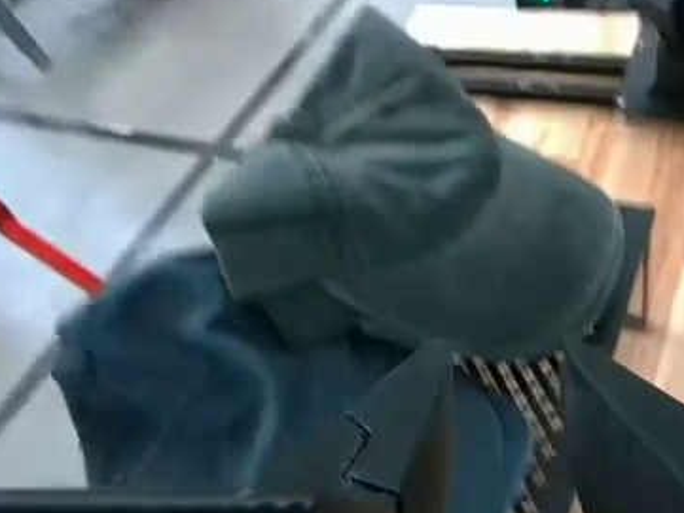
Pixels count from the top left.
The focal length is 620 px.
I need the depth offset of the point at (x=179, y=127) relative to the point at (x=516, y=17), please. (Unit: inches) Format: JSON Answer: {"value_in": 70.4}
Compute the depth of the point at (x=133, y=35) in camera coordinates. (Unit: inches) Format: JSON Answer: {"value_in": 128.8}
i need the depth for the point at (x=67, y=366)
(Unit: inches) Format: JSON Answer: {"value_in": 11.9}
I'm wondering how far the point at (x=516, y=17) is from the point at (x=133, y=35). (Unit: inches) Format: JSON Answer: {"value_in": 112.4}
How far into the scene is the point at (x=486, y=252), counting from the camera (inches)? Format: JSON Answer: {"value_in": 12.7}
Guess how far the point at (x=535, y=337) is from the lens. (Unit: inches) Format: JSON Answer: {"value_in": 12.8}
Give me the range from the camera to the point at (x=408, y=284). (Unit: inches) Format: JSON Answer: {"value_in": 12.5}
